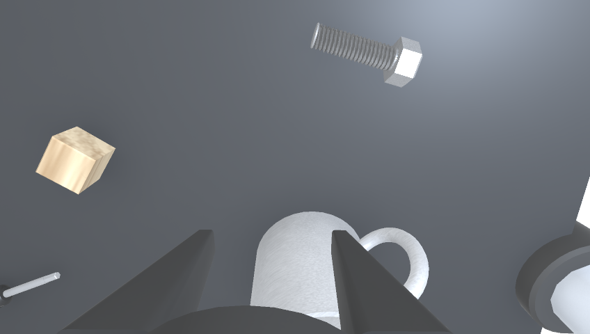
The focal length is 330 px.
<question>Any idea how far the mug at (308, 264) is from the cube at (75, 159)? Use a full sentence.</question>
<answer>distance from the mug at (308, 264) to the cube at (75, 159) is roughly 0.160 m</answer>
<question>Looking at this photo, is the cube at (75, 159) or the spot at pixel (244, 216) farther from where the picture was taken? Use a full sentence.</question>
<answer>In terms of distance to the camera, between the cube at (75, 159) and the spot at pixel (244, 216) the larger belongs to the spot at pixel (244, 216).</answer>
<question>Tell me how far into the scene the mug at (308, 264) sits, measured from the camera. Use a full sentence.</question>
<answer>The mug at (308, 264) lies at roughly 0.199 m from the camera.</answer>
<question>What's the depth to the spot at pixel (279, 35)? Use a full sentence.</question>
<answer>The estimated depth of the spot at pixel (279, 35) from the camera is 0.217 m.</answer>
